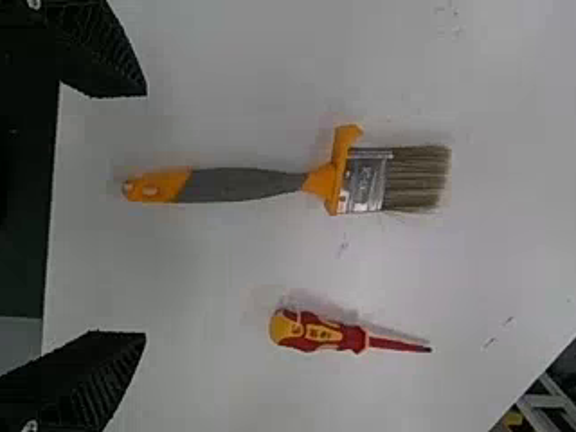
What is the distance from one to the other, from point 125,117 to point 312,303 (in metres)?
0.216

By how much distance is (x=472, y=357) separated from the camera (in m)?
0.463

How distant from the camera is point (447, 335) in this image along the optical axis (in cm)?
42.6

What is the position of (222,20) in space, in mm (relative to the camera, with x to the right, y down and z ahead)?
(-37, -109, 216)

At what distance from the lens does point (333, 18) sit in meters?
0.228

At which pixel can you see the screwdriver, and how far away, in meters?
(326, 335), 0.338 meters

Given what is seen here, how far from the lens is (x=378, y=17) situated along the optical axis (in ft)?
0.766

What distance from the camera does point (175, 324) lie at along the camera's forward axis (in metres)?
0.327

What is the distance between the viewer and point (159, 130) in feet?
0.789

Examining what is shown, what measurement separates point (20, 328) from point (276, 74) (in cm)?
115.0

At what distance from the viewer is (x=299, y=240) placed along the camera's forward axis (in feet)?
1.014

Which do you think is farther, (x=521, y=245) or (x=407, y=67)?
(x=521, y=245)

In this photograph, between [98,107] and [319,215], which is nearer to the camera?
[98,107]

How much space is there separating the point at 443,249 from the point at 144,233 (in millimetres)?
254

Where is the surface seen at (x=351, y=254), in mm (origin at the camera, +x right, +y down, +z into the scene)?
(54, 33, 330)

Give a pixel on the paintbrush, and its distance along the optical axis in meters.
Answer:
[243, 182], 0.256 meters

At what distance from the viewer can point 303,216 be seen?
298mm

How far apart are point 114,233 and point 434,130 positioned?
0.239 meters

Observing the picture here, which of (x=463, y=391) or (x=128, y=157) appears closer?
(x=128, y=157)
